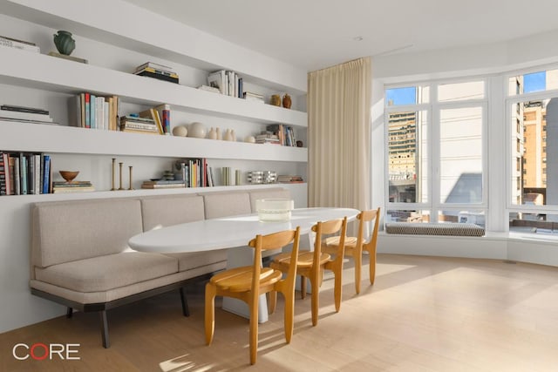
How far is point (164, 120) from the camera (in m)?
3.72
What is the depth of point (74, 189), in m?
2.97
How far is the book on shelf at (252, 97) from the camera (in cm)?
475.0
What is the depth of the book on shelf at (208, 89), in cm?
414.8
